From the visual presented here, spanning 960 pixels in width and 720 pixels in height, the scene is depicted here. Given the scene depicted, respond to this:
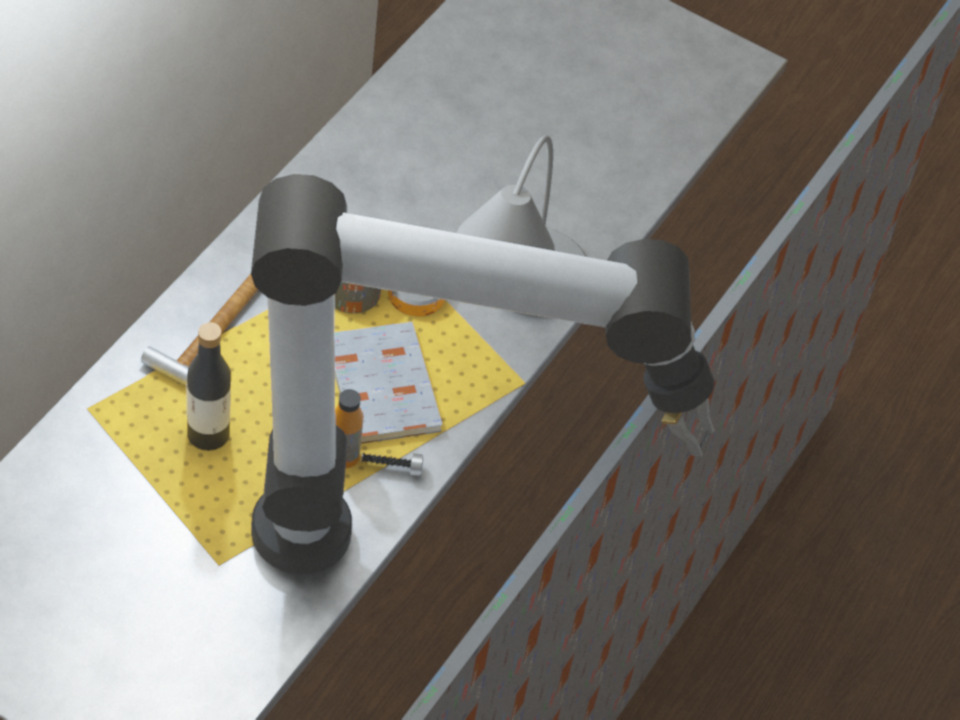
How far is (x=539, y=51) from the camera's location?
12.841 feet

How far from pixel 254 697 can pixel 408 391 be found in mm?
529

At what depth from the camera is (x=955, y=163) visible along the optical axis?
4919 millimetres

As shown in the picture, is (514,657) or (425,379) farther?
(425,379)

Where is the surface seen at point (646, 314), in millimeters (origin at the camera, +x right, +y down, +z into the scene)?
(199, -54, 2897)

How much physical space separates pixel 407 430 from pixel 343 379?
12.2 centimetres

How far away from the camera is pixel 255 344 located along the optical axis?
11.468 feet

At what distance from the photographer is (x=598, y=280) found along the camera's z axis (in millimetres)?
2905

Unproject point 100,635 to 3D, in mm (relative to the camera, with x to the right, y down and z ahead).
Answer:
(-497, 361, 3183)

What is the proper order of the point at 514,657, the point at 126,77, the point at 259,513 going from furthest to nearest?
the point at 126,77 > the point at 259,513 > the point at 514,657

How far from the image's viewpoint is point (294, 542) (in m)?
3.25

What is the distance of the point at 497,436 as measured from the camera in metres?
4.39

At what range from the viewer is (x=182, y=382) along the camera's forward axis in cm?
342.4

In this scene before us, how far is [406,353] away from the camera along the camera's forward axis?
3.49 metres

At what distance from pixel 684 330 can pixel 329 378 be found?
1.451 ft

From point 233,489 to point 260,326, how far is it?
28.8 centimetres

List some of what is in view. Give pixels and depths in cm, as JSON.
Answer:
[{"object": "book", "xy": [387, 381], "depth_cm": 345.5}, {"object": "bolt", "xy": [400, 462], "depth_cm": 336.8}]

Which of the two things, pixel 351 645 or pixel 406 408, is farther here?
pixel 351 645
